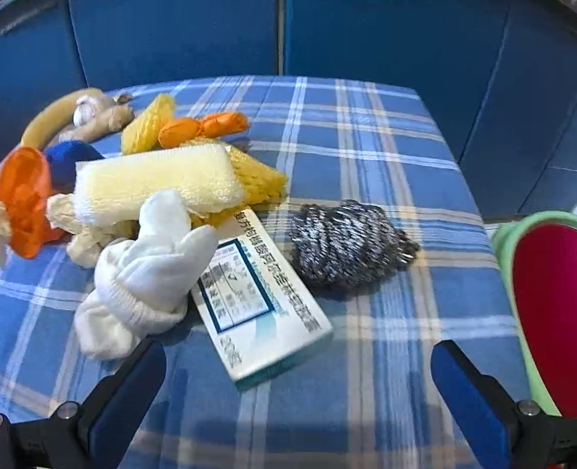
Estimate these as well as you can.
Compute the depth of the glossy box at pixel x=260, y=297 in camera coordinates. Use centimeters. approximately 13.9 centimeters
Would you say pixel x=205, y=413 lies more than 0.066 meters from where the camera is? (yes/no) yes
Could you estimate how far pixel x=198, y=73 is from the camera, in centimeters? approximately 50.2 centimeters
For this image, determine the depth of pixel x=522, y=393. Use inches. approximately 4.5 inches
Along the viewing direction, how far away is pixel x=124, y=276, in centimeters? approximately 11.7 centimeters
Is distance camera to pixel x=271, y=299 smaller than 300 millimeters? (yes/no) yes
